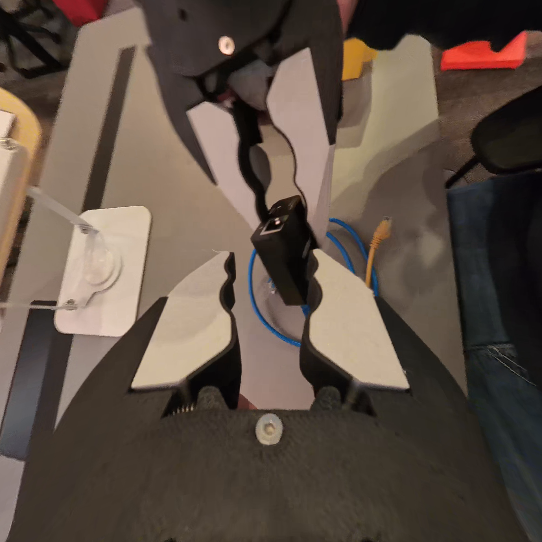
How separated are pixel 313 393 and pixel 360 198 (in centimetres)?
26.9

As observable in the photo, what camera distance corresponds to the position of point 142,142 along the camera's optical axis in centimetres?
44.5

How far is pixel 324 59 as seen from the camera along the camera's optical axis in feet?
0.326

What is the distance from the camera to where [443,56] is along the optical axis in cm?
107.1

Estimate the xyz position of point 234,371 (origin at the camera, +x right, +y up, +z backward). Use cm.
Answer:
(-1.2, -3.3, -7.5)

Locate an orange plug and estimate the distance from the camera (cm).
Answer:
[381, 234], 28.6 cm

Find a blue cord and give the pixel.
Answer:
(255,308)

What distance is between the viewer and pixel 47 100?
174.7cm

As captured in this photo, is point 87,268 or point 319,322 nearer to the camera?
point 319,322

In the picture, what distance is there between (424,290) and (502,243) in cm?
10.7

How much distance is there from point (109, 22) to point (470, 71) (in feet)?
4.671

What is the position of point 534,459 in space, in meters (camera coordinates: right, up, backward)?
(0.268, -0.192, -0.231)

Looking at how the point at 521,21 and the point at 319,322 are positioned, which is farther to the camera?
the point at 521,21

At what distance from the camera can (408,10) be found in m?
0.157

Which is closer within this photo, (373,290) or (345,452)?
(345,452)

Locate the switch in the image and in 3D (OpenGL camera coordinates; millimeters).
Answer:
(281, 252), at (6, 10, -121)

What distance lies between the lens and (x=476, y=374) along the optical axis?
10.63 inches

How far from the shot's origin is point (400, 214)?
0.998 ft

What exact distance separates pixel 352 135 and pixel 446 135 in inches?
39.52

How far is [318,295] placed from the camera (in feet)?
0.311
